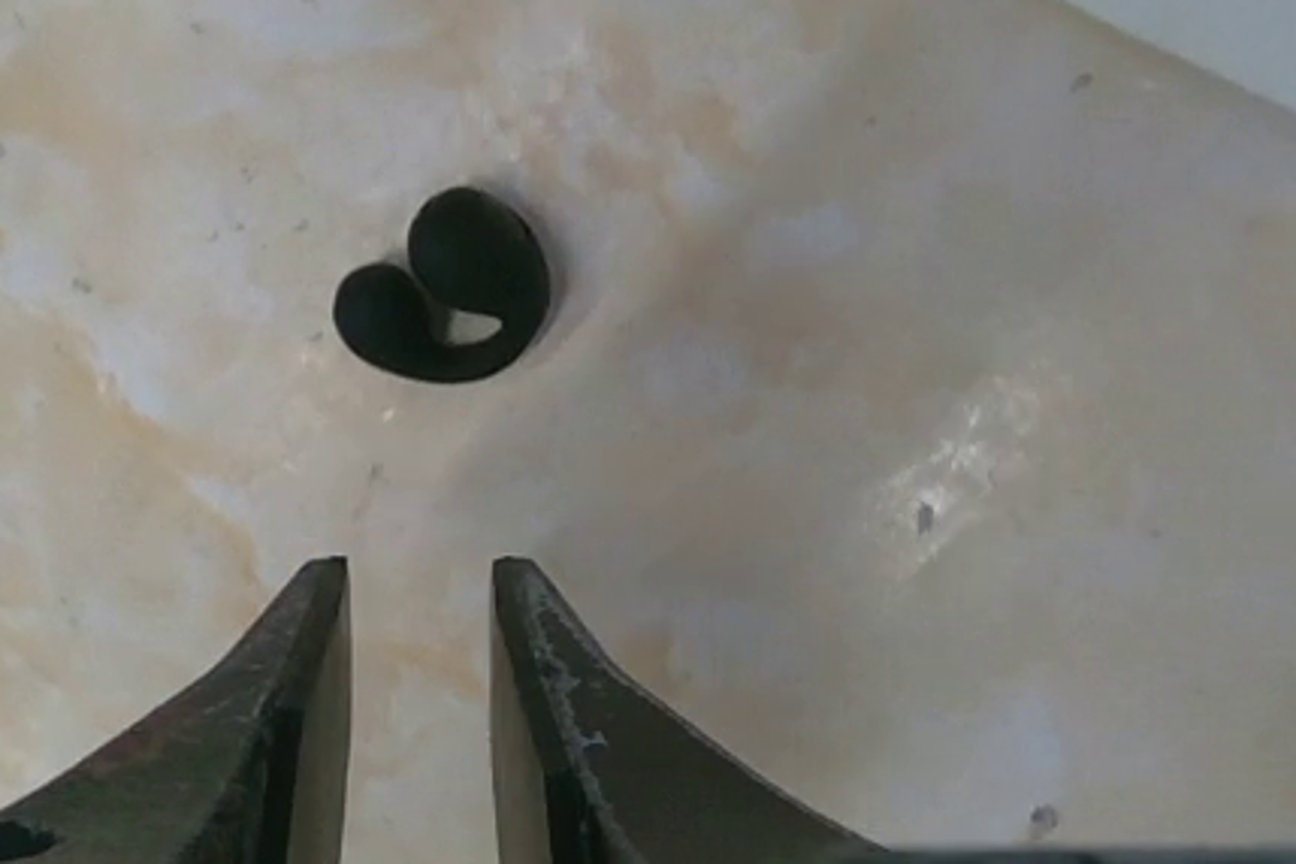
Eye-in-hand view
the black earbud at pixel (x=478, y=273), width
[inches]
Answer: about 0.7 in
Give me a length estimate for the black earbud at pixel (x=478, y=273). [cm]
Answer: about 2.6 cm
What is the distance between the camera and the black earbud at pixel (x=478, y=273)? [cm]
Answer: about 15.9 cm
